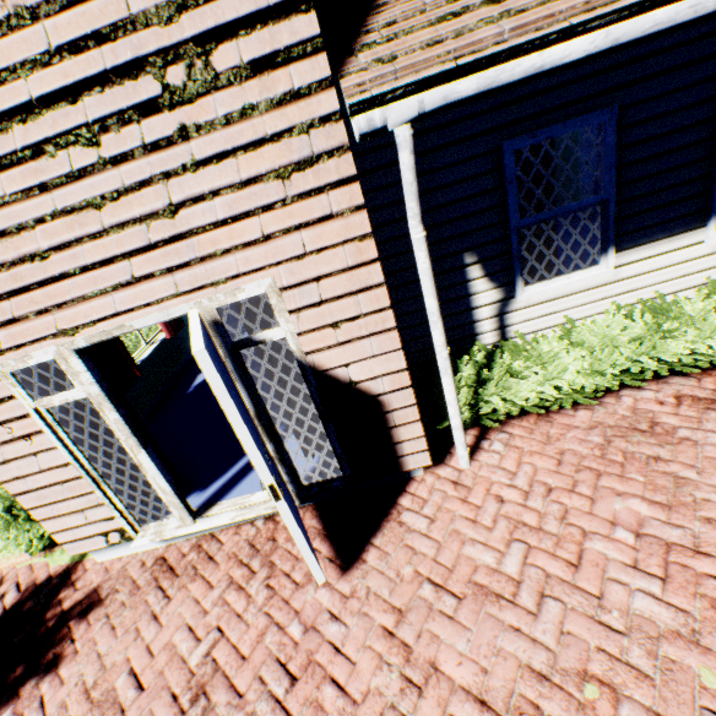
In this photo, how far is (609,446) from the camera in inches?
149

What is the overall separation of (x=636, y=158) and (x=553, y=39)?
2.10 m

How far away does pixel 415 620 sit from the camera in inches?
114

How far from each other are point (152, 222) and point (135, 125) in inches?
23.3

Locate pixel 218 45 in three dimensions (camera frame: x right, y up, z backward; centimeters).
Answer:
(-84, 188, -240)

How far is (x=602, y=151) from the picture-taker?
3874mm

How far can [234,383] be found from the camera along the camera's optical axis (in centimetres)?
330

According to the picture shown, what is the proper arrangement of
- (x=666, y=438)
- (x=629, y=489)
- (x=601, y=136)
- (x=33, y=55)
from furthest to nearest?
(x=601, y=136)
(x=666, y=438)
(x=629, y=489)
(x=33, y=55)

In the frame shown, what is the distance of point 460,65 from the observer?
2457mm

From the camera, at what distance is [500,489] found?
3698 millimetres

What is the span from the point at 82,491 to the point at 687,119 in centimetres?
683

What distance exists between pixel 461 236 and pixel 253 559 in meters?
3.90

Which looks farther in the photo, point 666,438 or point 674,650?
point 666,438

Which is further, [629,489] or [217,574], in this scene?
[217,574]

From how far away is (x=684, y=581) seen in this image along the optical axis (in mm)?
2650

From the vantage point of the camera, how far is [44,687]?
331cm

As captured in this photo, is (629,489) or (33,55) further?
(629,489)

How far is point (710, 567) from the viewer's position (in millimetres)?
2684

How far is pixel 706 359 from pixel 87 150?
18.3ft

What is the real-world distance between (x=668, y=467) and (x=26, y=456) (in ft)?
19.1

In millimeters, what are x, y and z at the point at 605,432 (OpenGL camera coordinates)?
(2439, -740, -3942)

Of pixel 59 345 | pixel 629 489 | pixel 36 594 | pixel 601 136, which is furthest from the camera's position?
pixel 36 594

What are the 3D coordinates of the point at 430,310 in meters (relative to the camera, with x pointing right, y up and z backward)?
(0.60, 0.38, -3.27)
